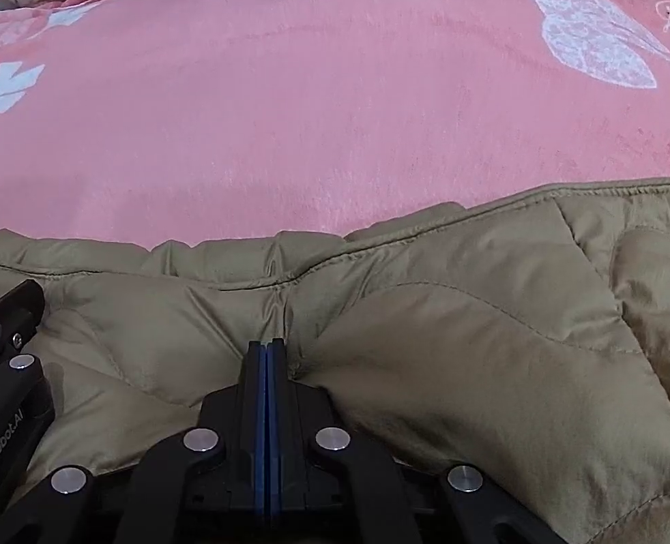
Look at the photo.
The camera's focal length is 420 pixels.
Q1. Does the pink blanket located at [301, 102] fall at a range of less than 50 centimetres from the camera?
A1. yes

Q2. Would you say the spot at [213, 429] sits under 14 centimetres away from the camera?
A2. yes

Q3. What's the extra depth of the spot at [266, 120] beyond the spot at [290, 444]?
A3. roughly 15.4 centimetres

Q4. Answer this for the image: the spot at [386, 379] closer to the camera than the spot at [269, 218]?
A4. yes

